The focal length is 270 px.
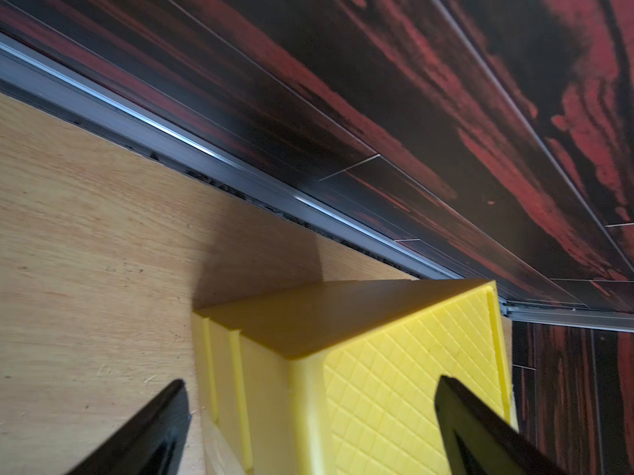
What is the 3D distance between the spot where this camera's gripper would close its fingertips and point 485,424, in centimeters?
5.3

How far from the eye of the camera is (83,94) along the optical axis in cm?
25.1

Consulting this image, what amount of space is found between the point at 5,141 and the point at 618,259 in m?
0.673

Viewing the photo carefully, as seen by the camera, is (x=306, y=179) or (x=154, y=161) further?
(x=306, y=179)

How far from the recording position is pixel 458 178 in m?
0.250

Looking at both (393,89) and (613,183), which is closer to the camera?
(393,89)

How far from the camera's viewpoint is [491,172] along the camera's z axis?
23.1 cm

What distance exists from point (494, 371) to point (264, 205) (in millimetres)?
292

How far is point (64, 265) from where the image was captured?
0.233 metres

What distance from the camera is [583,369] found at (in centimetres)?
67.0

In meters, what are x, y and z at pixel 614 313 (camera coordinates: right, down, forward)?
(0.696, 0.167, 0.643)

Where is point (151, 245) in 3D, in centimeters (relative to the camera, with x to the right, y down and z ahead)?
(-17.5, 0.8, 27.5)

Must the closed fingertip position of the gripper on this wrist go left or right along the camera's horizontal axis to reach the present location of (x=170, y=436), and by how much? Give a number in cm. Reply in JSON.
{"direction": "left", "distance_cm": 4.4}

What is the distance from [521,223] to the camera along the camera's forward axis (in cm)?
30.8

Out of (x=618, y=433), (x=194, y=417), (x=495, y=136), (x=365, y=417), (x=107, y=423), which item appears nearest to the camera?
(x=365, y=417)

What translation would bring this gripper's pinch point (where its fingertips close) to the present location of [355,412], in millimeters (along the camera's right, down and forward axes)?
(21, 26, 31)

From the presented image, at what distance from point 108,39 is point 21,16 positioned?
6.8 centimetres

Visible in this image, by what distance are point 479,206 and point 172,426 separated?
1.030ft

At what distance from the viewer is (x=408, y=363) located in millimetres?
151

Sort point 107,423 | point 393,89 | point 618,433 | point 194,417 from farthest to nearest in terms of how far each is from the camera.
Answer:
point 618,433, point 194,417, point 107,423, point 393,89

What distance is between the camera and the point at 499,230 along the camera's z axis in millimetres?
338

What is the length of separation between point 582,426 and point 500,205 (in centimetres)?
72.2

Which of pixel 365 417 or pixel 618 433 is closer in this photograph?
pixel 365 417

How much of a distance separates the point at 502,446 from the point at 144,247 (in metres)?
0.307

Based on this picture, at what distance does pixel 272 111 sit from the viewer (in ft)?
0.731

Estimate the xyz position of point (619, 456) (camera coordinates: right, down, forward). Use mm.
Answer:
(652, 444, 587)

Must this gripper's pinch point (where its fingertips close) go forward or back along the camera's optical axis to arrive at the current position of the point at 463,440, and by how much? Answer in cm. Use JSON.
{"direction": "back", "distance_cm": 2.7}
